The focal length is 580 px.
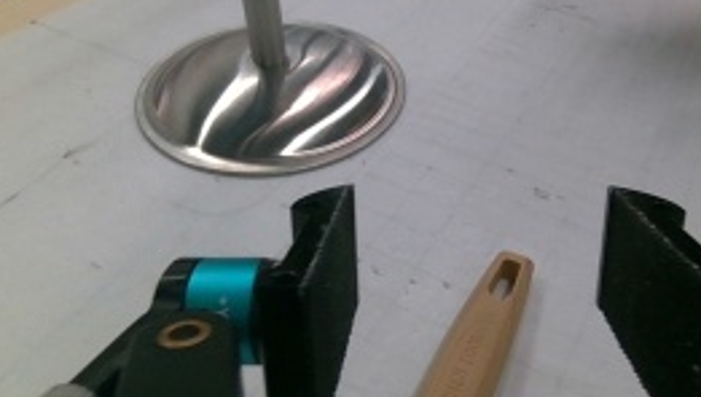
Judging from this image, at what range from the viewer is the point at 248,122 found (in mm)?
309

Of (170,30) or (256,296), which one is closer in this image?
(256,296)

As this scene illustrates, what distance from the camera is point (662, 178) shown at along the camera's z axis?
0.278 meters

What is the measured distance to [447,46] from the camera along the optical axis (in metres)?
0.374

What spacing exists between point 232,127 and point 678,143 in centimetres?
23.8

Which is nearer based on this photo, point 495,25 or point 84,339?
point 84,339

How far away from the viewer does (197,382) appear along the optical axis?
6.2cm

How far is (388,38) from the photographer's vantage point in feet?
1.254

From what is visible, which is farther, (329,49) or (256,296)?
(329,49)

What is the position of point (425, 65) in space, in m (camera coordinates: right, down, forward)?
(0.048, -0.082, 0.358)

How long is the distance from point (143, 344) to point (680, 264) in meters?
0.068

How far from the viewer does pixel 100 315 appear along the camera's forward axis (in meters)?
0.233

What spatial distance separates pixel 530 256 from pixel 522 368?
56 millimetres

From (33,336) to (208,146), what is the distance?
11.4cm

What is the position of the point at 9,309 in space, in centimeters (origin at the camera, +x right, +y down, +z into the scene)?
(-12.8, 4.2, 23.6)

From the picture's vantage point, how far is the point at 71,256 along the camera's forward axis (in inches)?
10.03

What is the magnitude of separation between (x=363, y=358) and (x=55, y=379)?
107 millimetres

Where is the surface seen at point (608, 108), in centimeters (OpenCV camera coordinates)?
(15.0, -5.2, 32.2)

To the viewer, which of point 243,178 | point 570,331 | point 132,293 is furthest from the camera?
point 243,178

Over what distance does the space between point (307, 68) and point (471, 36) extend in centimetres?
11.8

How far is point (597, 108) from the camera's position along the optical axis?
0.322 metres

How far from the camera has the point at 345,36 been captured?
1.226 ft

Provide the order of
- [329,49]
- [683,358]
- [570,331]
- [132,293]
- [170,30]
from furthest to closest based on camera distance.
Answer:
[170,30], [329,49], [132,293], [570,331], [683,358]
